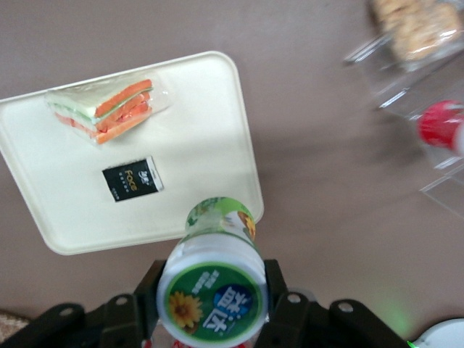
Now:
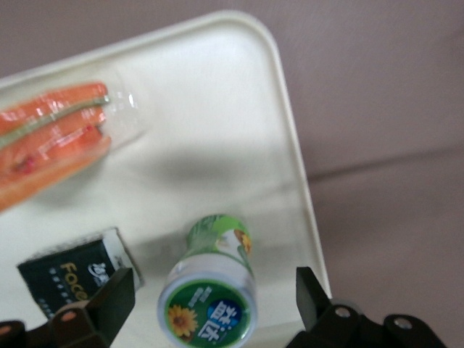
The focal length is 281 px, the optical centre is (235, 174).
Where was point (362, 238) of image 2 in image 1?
[279, 170]
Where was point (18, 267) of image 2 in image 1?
[102, 171]
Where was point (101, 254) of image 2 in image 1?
[145, 166]
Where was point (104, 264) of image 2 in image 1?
[146, 172]
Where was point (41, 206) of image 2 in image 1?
[112, 142]
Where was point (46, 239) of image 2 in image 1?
[113, 160]
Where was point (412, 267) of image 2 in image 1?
[305, 188]
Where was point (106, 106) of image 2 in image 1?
[151, 92]
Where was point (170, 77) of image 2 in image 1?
[184, 80]
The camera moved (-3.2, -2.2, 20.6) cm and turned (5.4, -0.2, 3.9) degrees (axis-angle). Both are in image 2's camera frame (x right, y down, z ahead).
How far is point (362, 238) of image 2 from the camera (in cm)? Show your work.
Same point in image 1: (279, 170)
Lens distortion: small
With the camera's turn undone = (279, 170) rotated by (-5.4, 0.2, -3.9) degrees = (281, 193)
Shift in x = 281 - 362 = -81 px
Pixels from centre = 281 - 235 = 46 px
Depth = (focal length * move right - pixels from centre * move ahead) / shift = (281 * (-3.2) - 46 * 20.6) / (-81) = (-899.2 - 947.6) / (-81) = -1846.8 / (-81) = 22.8 cm
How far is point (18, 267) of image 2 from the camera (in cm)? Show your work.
Same point in image 1: (102, 171)
Lens distortion: small
With the camera's turn undone = (102, 171) rotated by (-5.4, 0.2, -3.9) degrees = (104, 207)
Shift in x = 104 - 18 = 86 px
Pixels from centre = 104 - 235 = -131 px
Depth = (focal length * move right - pixels from centre * move ahead) / shift = (281 * (-3.2) - (-131) * 20.6) / 86 = (-899.2 - (-2698.6)) / 86 = 1799.4 / 86 = 20.9 cm
